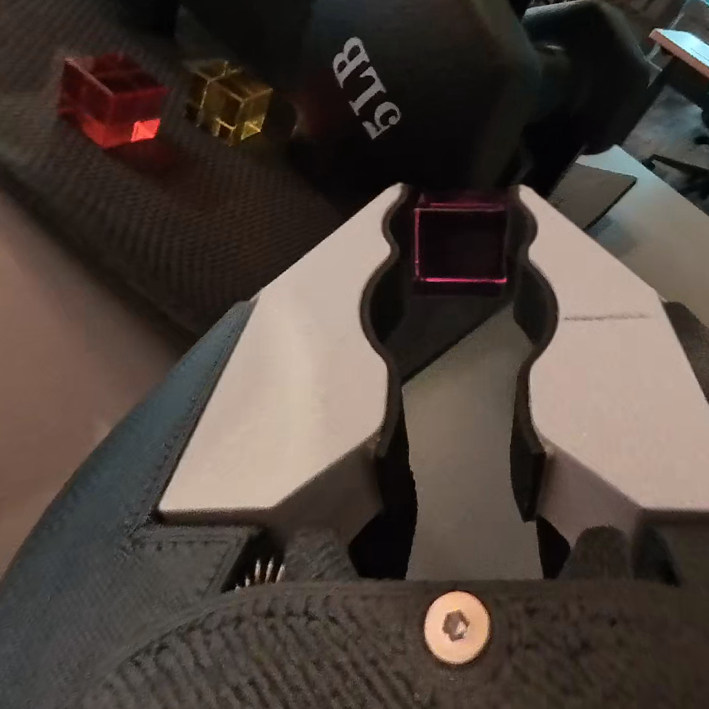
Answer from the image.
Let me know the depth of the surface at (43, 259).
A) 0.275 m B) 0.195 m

B) 0.195 m

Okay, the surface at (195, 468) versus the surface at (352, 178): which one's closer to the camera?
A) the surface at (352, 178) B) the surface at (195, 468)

B) the surface at (195, 468)

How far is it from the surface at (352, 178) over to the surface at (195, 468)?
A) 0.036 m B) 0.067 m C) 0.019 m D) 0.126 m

D) 0.126 m

